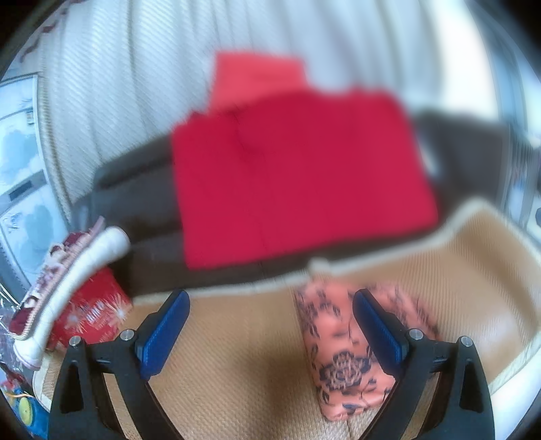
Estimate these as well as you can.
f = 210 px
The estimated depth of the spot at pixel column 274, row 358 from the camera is 343 mm.
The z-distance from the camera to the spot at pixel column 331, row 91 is 708 mm.
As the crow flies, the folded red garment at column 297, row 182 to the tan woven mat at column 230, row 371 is 508 mm.
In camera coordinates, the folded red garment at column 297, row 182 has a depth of 584 mm.
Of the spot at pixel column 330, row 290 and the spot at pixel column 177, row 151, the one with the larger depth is the spot at pixel column 177, row 151.
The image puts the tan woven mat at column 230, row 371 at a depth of 325 mm.
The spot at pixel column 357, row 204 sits 575 mm from the camera.
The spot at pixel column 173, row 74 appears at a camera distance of 563 mm.
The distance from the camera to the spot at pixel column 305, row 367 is 315 mm.
